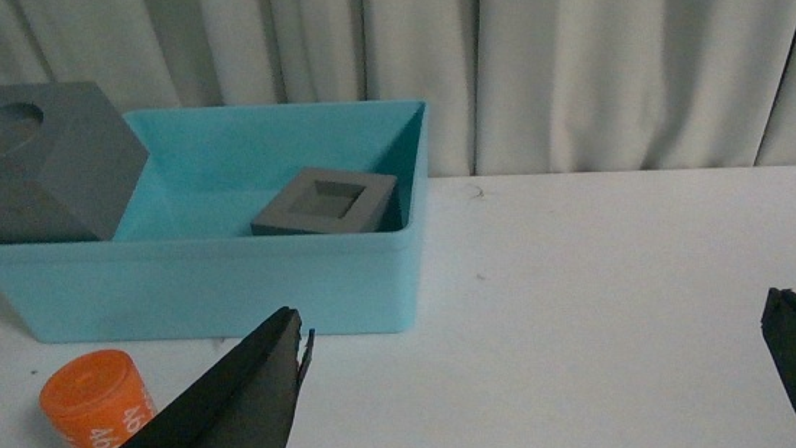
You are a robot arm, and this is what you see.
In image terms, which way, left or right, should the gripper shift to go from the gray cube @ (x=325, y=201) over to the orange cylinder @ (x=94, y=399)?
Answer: left
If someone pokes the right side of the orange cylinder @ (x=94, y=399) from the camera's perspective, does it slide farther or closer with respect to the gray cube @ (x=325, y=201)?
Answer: farther
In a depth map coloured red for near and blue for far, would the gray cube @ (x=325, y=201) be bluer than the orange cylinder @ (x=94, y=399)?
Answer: yes
